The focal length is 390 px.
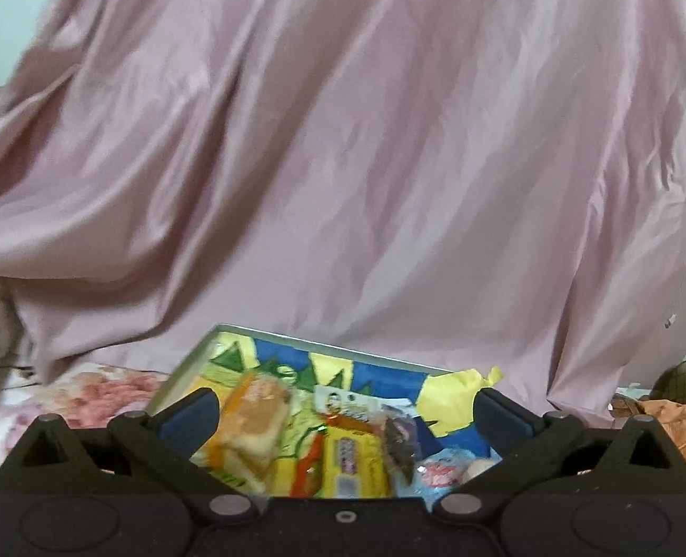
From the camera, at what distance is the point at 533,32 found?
36.9 centimetres

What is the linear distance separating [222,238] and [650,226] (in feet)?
2.069

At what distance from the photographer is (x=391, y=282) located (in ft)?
1.686

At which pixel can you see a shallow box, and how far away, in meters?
(258, 335), 0.480 meters

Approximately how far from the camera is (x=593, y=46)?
1.221 feet

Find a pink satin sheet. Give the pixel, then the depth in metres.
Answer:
(342, 145), 0.504 metres

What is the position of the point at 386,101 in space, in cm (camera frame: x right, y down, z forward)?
(5.6, -23.3, 48.1)

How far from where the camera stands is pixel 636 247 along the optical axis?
0.476 meters

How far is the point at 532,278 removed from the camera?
0.533 meters

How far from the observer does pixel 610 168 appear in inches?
20.23

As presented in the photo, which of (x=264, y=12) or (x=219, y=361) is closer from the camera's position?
(x=264, y=12)

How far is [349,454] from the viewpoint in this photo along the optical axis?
29.8 cm

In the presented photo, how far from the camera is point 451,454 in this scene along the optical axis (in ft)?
1.086

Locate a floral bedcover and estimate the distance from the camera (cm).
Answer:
(95, 393), 32.9 cm

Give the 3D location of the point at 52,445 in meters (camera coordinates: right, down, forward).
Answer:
(-0.071, 0.040, 0.070)

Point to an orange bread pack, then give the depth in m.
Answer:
(252, 424), 0.284 m

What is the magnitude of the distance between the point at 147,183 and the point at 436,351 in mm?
456

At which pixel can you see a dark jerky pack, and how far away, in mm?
(400,440), 339 mm

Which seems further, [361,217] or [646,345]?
[646,345]

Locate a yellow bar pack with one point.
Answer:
(350, 466)

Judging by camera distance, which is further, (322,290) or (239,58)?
(322,290)

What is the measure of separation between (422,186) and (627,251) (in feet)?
1.130

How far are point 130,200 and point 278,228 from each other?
8.53 inches
